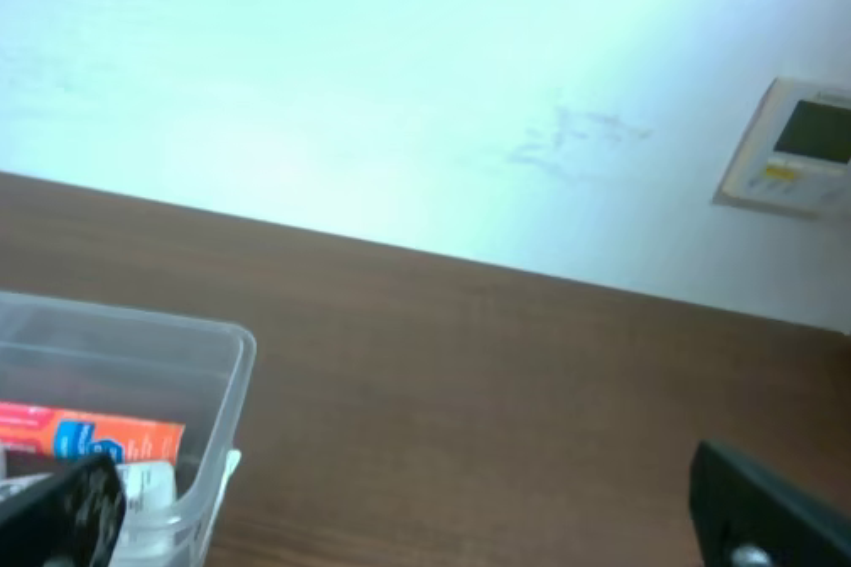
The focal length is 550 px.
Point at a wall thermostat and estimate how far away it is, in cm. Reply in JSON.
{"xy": [814, 142], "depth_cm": 54.6}
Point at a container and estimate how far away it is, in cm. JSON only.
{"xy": [78, 356], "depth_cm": 32.1}
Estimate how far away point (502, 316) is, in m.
0.564
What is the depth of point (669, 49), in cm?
52.3
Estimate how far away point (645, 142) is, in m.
0.568
